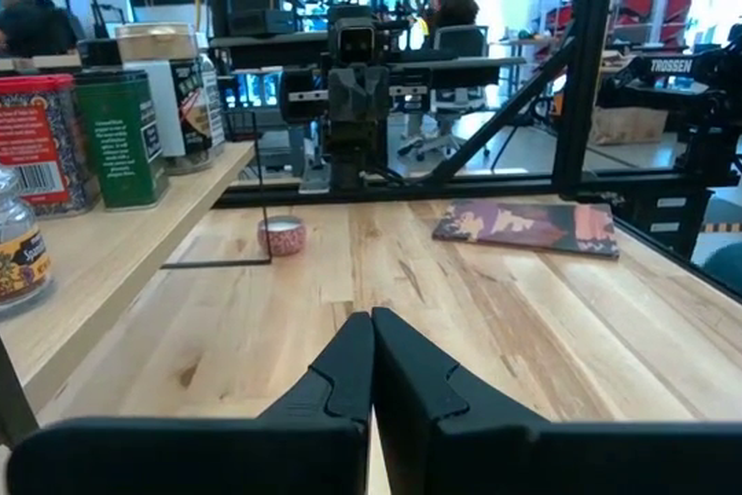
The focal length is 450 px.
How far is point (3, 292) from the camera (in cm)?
16.2
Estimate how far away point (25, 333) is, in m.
0.156
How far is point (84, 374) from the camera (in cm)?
36.9
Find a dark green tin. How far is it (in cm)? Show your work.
Pixel: (116, 105)
Endpoints: (109, 71), (136, 206)
Size in the image = sqrt((136 - 109)^2 + (206 - 71)^2) = 138 px
Physical size ≈ 7.9 cm
Distance from the camera = focal length * physical size / size in the image = 450 * 7.9 / 138 = 25.8 cm
